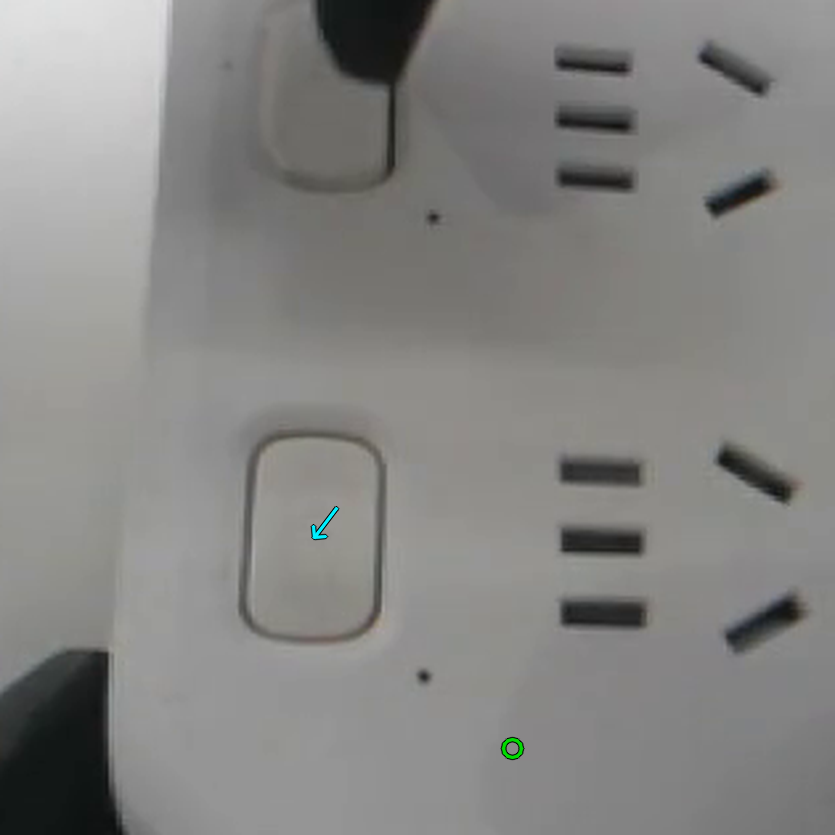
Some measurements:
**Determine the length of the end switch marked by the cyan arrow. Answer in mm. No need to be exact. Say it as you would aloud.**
seventeen millimetres

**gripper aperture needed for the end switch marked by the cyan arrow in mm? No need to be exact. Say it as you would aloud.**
eleven millimetres

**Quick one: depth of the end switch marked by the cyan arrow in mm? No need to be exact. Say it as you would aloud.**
one hundred seven millimetres

